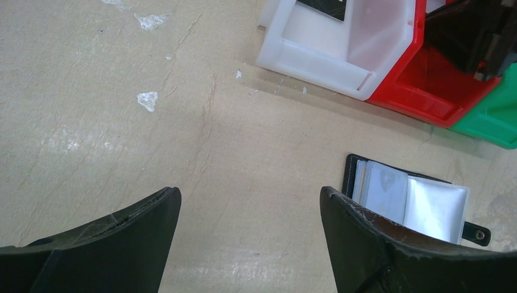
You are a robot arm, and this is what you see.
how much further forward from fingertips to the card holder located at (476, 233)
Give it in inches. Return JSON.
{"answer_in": 1.9}
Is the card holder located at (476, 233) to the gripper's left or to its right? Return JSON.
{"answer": "right"}
